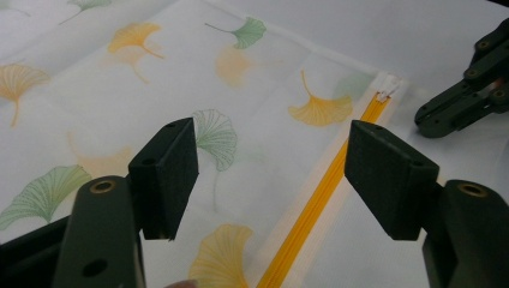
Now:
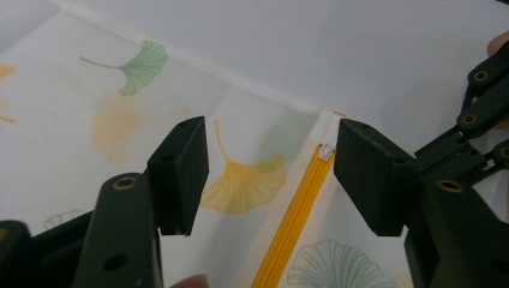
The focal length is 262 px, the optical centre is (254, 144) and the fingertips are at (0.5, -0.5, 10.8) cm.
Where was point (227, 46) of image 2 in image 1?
[308, 26]
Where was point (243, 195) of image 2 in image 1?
[322, 116]
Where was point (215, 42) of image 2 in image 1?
[299, 23]
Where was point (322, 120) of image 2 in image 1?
[379, 78]
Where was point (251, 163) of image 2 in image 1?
[327, 99]
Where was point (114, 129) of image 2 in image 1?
[232, 67]
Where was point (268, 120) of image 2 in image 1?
[339, 75]
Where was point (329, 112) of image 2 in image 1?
[384, 73]
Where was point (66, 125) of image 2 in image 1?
[198, 62]
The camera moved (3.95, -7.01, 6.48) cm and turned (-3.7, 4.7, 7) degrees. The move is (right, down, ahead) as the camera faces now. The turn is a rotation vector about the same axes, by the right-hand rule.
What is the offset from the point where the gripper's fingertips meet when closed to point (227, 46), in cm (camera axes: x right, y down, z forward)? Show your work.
Match in image 1: (308, 26)
Lens distortion: small
With the camera's turn undone = (308, 26) rotated by (3.7, -4.7, -7) degrees = (271, 2)
Shift in x = 271 − 227 = 44 px
Pixels from centre = 271 − 254 = 17 px
Depth = (focal length × move right − pixels from centre × move ahead) ÷ shift = (262 × 3.95 − 17 × 6.48) ÷ 44 = (1034.9 − 110.16) ÷ 44 = 924.74 ÷ 44 = 21.0 cm
Right of the camera = (x − centre x) × depth ÷ focal length = (227 − 254) × 21.0 ÷ 262 = -2.2 cm
Down from the camera = (y − centre y) × depth ÷ focal length = (46 − 144) × 21.0 ÷ 262 = -7.9 cm
Offset = (right, down, depth) − fingertips = (-2.2, -7.9, 21.0) − (0.5, -0.5, 10.8) = (-2.7, -7.4, 10.2) cm
Between the fingers? no
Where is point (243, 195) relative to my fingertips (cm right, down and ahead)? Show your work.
Match in image 1: (322, 116)
Lens distortion: small
With the camera's turn undone = (322, 116) rotated by (3.7, -4.7, -7) degrees = (295, 93)
Shift in y = 93 − 195 = -102 px
Pixels from centre = 93 − 144 = -51 px
Depth = (focal length × move down − pixels from centre × move ahead) ÷ shift = (262 × (-7.01) − (-51) × 6.48) ÷ (-102) = (-1836.62 − (-330.48)) ÷ (-102) = -1506.14 ÷ (-102) = 14.8 cm
Right of the camera = (x − centre x) × depth ÷ focal length = (243 − 254) × 14.8 ÷ 262 = -0.6 cm
Down from the camera = (y − centre y) × depth ÷ focal length = (195 − 144) × 14.8 ÷ 262 = 2.9 cm
Offset = (right, down, depth) − fingertips = (-0.6, 2.9, 14.8) − (0.5, -0.5, 10.8) = (-1.1, 3.4, 4.0) cm
Between the fingers? no
